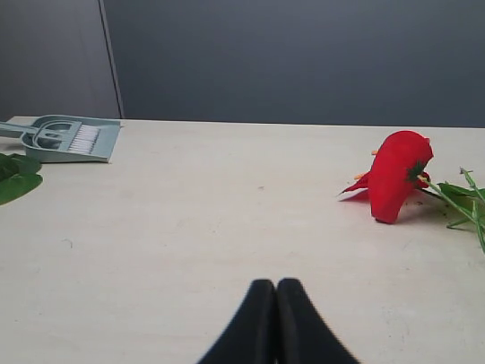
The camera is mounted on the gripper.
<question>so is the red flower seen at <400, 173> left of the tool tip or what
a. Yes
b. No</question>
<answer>b</answer>
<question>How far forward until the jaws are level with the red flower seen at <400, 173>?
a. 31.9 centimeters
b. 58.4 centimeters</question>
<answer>a</answer>
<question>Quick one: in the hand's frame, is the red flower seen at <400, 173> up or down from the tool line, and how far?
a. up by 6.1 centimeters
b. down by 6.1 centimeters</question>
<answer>b</answer>
